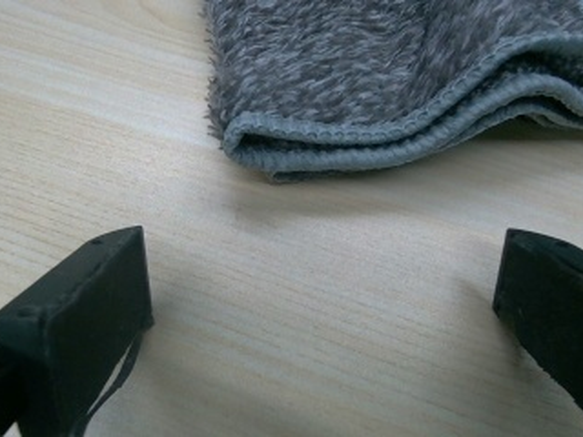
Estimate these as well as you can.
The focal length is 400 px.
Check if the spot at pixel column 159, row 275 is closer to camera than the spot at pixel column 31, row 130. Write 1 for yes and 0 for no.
1
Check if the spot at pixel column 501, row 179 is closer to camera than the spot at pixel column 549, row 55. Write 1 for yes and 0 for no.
0
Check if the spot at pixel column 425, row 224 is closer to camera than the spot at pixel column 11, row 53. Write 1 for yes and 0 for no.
1
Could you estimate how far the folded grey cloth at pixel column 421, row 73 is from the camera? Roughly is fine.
11 centimetres.
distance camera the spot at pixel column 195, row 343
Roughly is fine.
10 centimetres.
